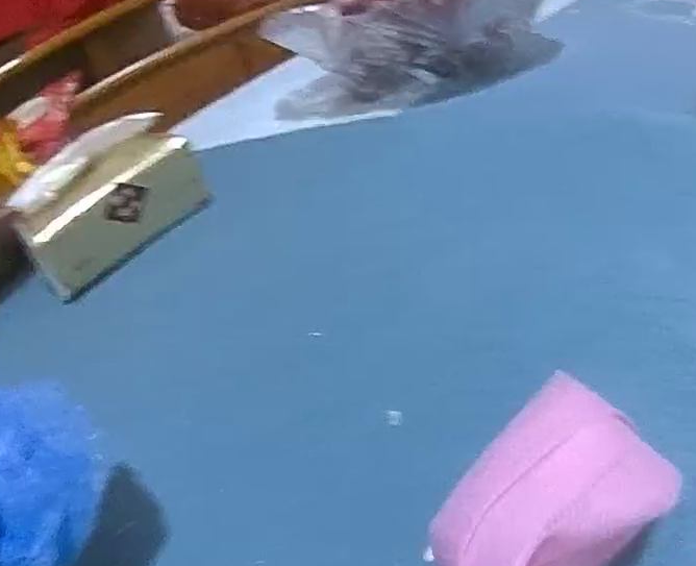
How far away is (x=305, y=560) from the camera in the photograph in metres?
0.158

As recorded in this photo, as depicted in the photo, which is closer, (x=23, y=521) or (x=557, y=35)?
(x=23, y=521)

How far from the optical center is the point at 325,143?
0.430 m

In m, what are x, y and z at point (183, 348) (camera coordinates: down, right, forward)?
(0.026, -0.073, 0.278)

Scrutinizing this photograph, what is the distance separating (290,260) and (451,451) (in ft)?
0.527

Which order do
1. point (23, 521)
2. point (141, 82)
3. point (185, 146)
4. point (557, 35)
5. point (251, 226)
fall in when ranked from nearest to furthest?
point (23, 521) → point (251, 226) → point (185, 146) → point (557, 35) → point (141, 82)

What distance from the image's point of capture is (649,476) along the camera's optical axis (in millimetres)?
109

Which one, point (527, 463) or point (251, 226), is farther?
point (251, 226)

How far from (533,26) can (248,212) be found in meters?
0.431

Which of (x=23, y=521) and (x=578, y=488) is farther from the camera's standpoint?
(x=23, y=521)

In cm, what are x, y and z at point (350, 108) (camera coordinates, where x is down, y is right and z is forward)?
(-14.9, -0.3, 53.4)

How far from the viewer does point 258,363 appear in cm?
24.4

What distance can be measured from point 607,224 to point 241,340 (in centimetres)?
15.6

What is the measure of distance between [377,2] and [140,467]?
0.430 meters

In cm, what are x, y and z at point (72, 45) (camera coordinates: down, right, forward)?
(-46.5, -51.8, 105.7)

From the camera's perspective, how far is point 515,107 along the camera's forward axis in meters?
0.377

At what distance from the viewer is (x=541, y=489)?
0.356ft

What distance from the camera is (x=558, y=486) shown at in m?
0.108

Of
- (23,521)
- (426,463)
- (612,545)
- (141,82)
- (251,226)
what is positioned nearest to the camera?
(612,545)

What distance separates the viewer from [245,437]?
211mm

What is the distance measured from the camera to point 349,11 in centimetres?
52.8

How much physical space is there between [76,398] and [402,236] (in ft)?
0.551

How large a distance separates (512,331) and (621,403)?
5.1cm
